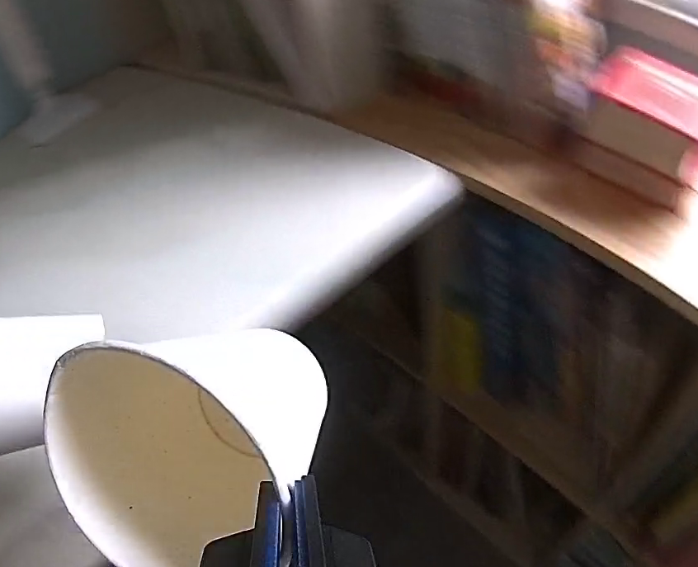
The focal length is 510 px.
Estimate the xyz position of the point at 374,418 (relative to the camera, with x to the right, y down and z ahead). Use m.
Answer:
(0.053, 0.271, 0.995)

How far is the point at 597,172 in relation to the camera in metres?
0.381

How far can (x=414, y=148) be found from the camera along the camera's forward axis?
42.6 cm

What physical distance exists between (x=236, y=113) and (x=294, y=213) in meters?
0.199

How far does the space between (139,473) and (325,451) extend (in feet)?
3.074

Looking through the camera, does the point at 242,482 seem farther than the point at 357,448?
No

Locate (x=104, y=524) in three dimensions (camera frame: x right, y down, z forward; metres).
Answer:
(-0.070, 0.068, 0.121)

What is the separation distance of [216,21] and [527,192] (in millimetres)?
411

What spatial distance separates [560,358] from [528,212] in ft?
0.838

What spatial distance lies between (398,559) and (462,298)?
573mm

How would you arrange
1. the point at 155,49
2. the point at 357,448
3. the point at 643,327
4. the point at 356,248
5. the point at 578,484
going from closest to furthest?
1. the point at 356,248
2. the point at 643,327
3. the point at 578,484
4. the point at 155,49
5. the point at 357,448

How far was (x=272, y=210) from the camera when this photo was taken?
0.376 meters

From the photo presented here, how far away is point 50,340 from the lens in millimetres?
182

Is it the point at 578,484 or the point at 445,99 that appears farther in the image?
the point at 578,484

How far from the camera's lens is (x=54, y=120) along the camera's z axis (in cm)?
61.0

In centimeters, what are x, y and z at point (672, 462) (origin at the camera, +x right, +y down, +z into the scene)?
(32.5, 15.6, 40.0)

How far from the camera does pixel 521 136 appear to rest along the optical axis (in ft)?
1.374

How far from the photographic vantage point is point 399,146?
428 millimetres

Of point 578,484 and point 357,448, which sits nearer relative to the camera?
point 578,484

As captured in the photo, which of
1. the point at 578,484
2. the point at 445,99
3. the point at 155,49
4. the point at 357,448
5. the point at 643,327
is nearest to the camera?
the point at 643,327

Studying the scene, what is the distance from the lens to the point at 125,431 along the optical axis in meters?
0.136

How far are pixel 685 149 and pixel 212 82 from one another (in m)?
0.520

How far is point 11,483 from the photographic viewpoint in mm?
239
